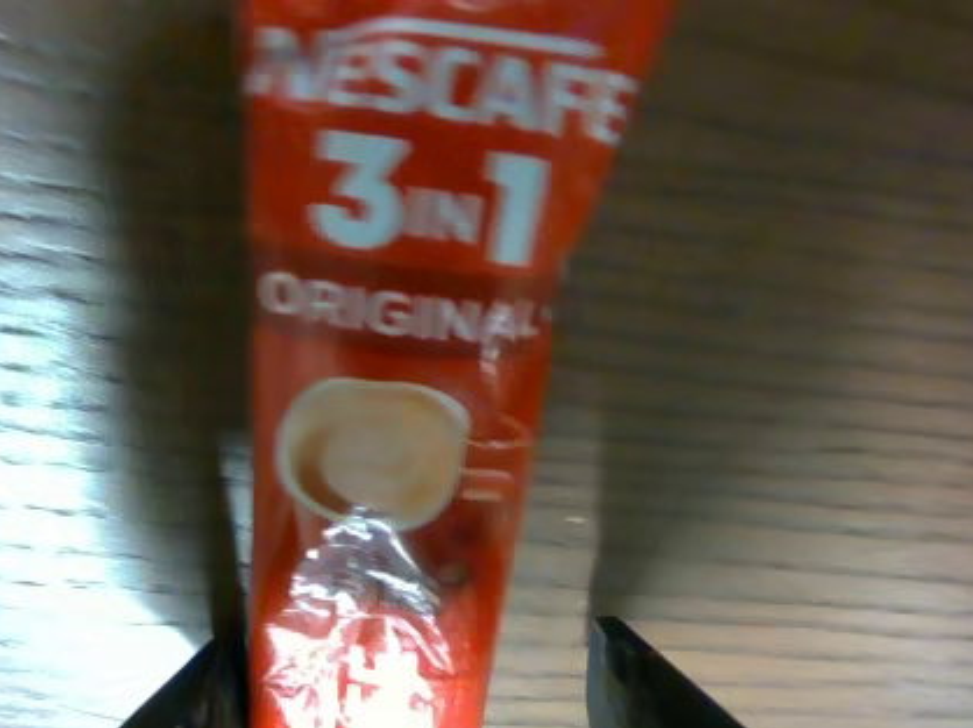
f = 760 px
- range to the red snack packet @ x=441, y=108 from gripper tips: 2.7 inches
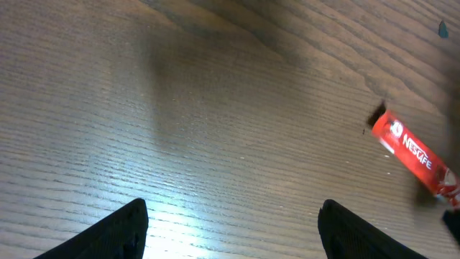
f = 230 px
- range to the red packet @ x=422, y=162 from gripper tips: 9.1 inches
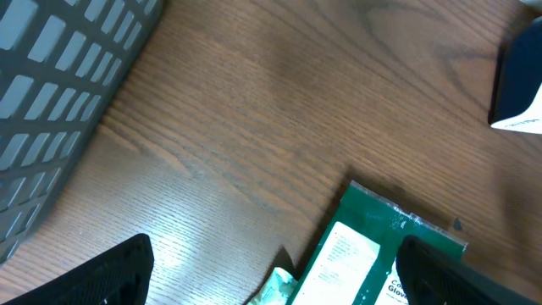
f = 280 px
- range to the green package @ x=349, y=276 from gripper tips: 8.6 inches
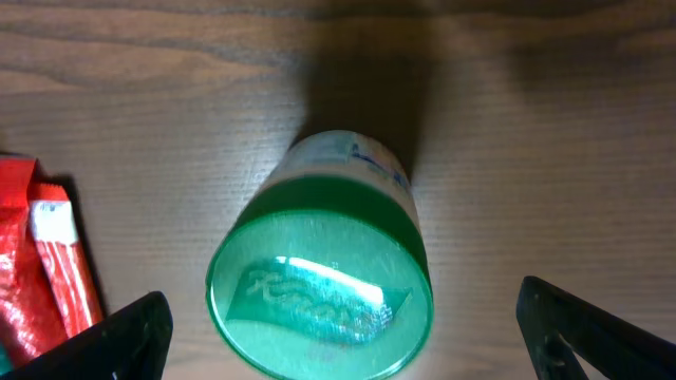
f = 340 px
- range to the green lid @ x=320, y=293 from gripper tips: 0.3 inches
